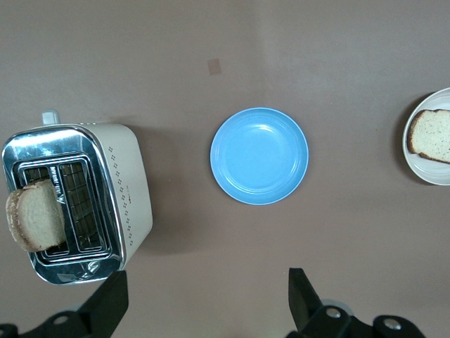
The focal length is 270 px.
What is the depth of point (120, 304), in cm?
14.1
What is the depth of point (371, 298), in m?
0.635
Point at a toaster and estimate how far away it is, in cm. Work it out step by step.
Position in the image: (91, 161)
Opposite edges: (63, 124), (99, 279)
Size in pixels = sqrt((99 - 63)^2 + (279 - 124)^2) = 159 px
True size: about 24.6 cm
Depth = focal length * true size / size in pixels = 270 * 24.6 / 159 = 41.8 cm
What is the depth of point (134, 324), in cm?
65.0
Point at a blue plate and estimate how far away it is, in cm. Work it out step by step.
Position in the image: (260, 155)
Opposite edges: (210, 156), (308, 156)
Size in pixels = 308 - 210 = 98 px
True size: about 20.0 cm
Depth = focal length * true size / size in pixels = 270 * 20.0 / 98 = 55.1 cm
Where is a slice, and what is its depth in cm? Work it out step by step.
Position in the image: (35, 216)
Opposite edges: (24, 187), (46, 248)
Size in pixels = sqrt((46 - 24)^2 + (248 - 187)^2) = 65 px
True size: about 9.6 cm
Depth = focal length * true size / size in pixels = 270 * 9.6 / 65 = 39.9 cm
